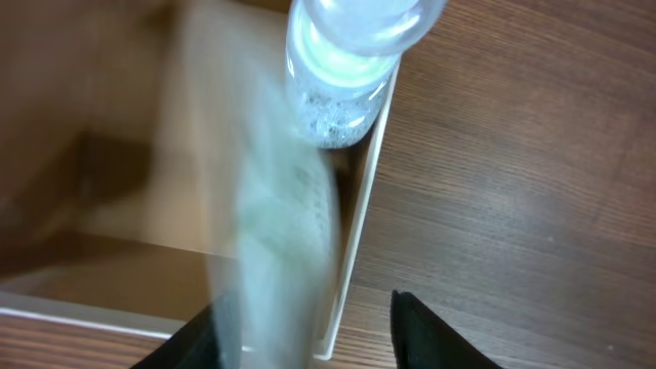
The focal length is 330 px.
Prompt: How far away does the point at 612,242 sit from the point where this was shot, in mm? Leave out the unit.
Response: 274

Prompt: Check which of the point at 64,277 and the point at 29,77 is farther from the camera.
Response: point at 29,77

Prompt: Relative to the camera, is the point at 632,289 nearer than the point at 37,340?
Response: no

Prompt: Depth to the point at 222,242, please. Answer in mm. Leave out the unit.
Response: 246

